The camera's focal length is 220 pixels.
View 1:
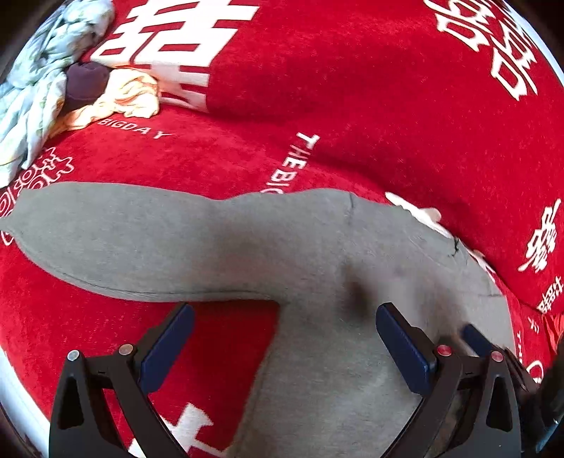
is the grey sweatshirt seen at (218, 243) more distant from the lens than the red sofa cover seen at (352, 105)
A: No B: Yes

A

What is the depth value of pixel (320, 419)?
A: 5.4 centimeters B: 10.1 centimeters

B

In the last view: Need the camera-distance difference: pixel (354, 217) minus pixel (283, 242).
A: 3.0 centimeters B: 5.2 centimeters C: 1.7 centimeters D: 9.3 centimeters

B

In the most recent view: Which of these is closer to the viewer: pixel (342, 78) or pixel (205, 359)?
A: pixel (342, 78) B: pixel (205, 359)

B

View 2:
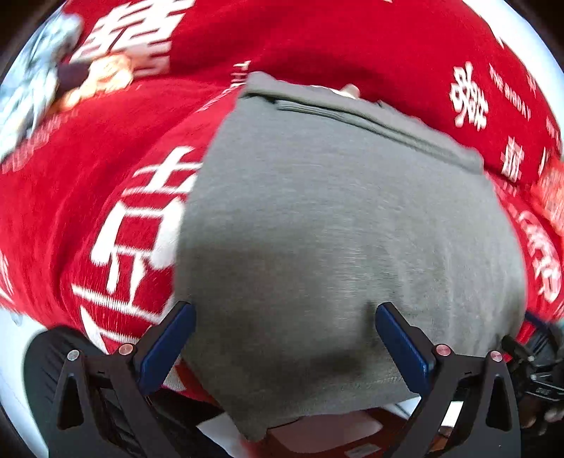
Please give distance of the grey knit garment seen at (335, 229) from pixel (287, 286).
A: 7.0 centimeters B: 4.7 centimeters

B

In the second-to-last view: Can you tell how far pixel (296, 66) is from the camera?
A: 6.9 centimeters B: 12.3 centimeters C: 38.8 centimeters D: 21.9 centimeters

D

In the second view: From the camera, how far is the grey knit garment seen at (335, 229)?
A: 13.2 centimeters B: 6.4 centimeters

A

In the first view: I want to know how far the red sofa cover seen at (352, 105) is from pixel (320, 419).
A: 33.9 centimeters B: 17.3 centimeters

A

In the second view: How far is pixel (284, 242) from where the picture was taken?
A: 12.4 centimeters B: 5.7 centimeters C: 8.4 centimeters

A

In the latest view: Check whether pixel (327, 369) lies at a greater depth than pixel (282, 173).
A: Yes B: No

B

